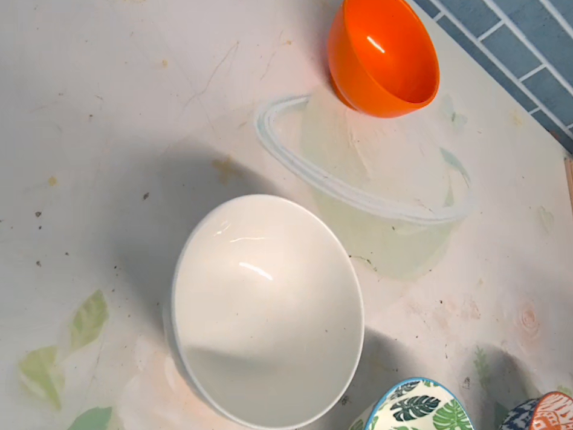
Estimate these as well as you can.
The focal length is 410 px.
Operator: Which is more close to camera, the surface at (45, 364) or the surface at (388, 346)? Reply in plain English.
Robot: Looking at the surface at (45, 364) and the surface at (388, 346), what sits nearer the lens is the surface at (45, 364).
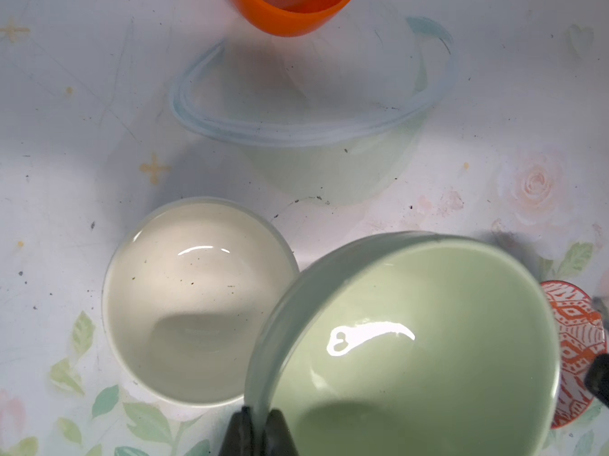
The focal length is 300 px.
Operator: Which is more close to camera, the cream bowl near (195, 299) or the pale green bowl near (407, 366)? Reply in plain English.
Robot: Looking at the cream bowl near (195, 299) and the pale green bowl near (407, 366), what sits nearer the lens is the pale green bowl.
